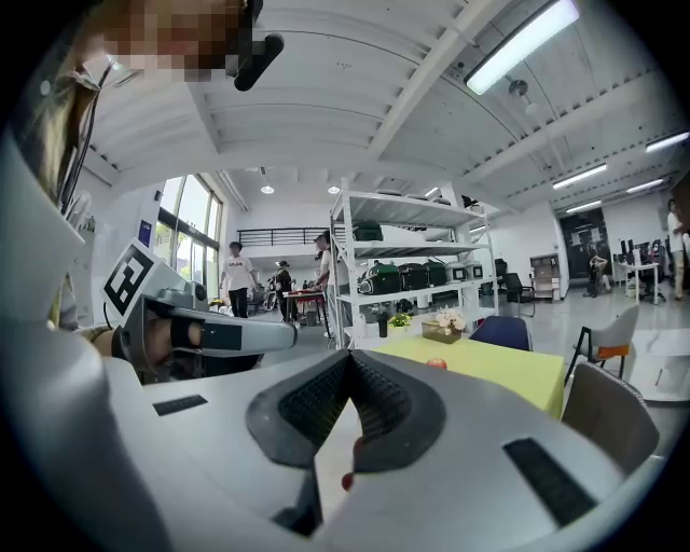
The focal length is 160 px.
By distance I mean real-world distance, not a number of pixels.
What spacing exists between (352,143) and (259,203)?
6185mm

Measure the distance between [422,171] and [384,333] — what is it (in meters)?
2.35

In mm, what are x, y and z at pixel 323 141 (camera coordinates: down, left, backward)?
(-1628, 321, -1727)

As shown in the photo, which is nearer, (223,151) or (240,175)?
(223,151)

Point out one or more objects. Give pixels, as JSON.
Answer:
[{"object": "apple", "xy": [436, 364]}]

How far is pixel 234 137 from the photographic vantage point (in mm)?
1348

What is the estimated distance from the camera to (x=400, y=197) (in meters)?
1.37

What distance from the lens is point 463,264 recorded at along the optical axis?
173.4cm

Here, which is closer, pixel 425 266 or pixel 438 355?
pixel 438 355

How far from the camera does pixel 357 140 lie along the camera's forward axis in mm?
1758

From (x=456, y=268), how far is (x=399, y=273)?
876 millimetres

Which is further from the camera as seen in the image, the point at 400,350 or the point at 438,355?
the point at 400,350

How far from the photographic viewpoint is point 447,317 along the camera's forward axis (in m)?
0.76

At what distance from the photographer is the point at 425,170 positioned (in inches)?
85.29

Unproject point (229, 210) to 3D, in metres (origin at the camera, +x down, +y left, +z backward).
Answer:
(-2.471, 4.929, -5.577)

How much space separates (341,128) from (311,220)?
5.58m

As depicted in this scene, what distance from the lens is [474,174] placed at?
221.1 centimetres

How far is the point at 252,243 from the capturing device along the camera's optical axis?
6.33m
